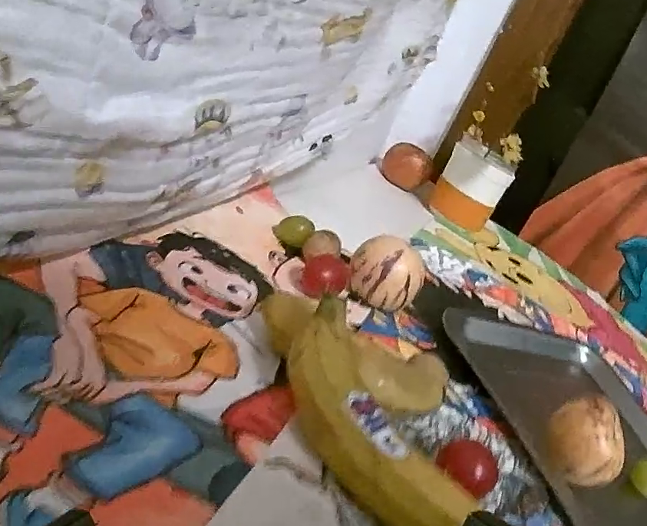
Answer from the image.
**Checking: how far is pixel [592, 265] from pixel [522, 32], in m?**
0.445

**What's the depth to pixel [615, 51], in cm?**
83.8

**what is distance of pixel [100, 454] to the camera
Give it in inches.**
7.0

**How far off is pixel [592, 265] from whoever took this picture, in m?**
0.942

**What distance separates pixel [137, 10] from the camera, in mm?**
193

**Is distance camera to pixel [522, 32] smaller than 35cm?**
nope

